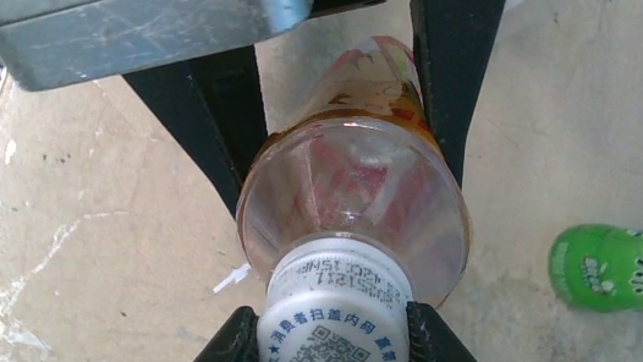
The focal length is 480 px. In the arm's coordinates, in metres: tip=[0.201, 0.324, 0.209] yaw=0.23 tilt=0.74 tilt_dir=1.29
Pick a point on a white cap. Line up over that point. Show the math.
White cap: at (334, 346)
Going straight down, the gripper lands at: (335, 330)
Offset right in the image ≈ -0.003 m
Offset up in the image ≈ -0.002 m
Image right, in the arm's axes = (cos(yaw), sin(yaw)) = (cos(0.23), sin(0.23)) = (0.974, 0.228)
Image up, in the arm's axes = (-sin(yaw), cos(yaw)) = (-0.228, 0.974)
Move = offset right × image right + offset up × image up = -0.003 × (0.974, 0.228) + (-0.002) × (-0.228, 0.974) = (-0.002, -0.003) m
New position = tip + move = (0.201, 0.324) + (-0.002, -0.003) = (0.199, 0.321) m
Length of the move = √((-0.002)² + (-0.003)²) = 0.004 m
Lined up before moving (within 0.02 m)? 0.004 < 0.02, so yes
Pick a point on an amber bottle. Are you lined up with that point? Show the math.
Amber bottle: at (352, 188)
Going straight down, the gripper lands at: (335, 330)
Offset right in the image ≈ 0.009 m
Offset up in the image ≈ 0.029 m
Image right, in the arm's axes = (cos(yaw), sin(yaw)) = (cos(0.23), sin(0.23)) = (0.974, 0.228)
Image up, in the arm's axes = (-sin(yaw), cos(yaw)) = (-0.228, 0.974)
Move = offset right × image right + offset up × image up = 0.009 × (0.974, 0.228) + 0.029 × (-0.228, 0.974) = (0.002, 0.030) m
New position = tip + move = (0.201, 0.324) + (0.002, 0.030) = (0.203, 0.354) m
Length of the move = √(0.002² + 0.030²) = 0.030 m
Lined up (within 0.02 m)? 0.030 ≥ 0.02, so no
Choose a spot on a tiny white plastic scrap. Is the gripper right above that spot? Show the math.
Tiny white plastic scrap: at (231, 278)
Going straight down, the gripper lands at: (335, 330)
Offset right in the image ≈ 0.021 m, after correcting for the viewing angle (in raw pixels, the point is left of the landing spot)
Offset up in the image ≈ -0.006 m, after correcting for the viewing angle (in raw pixels, the point is above the landing spot)
Image right, in the arm's axes = (cos(yaw), sin(yaw)) = (cos(0.23), sin(0.23)) = (0.974, 0.228)
Image up, in the arm's axes = (-sin(yaw), cos(yaw)) = (-0.228, 0.974)
Move = offset right × image right + offset up × image up = 0.021 × (0.974, 0.228) + (-0.006) × (-0.228, 0.974) = (0.022, -0.001) m
New position = tip + move = (0.201, 0.324) + (0.022, -0.001) = (0.223, 0.323) m
Length of the move = √(0.022² + (-0.001)²) = 0.022 m
Lined up (within 0.02 m)? 0.022 ≥ 0.02, so no
